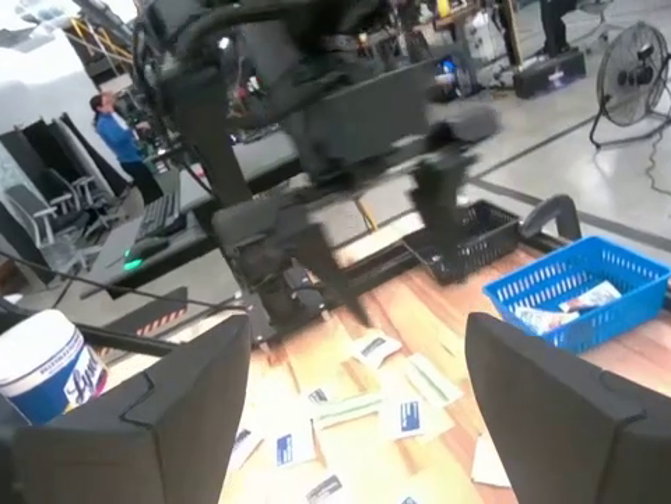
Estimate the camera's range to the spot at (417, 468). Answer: around 42.7 cm
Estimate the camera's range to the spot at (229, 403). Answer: around 8.6 cm
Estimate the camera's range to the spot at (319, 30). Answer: around 24.4 cm
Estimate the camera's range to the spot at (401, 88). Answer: around 21.2 cm
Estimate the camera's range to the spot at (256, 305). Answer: around 77.8 cm
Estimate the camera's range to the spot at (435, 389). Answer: around 50.2 cm
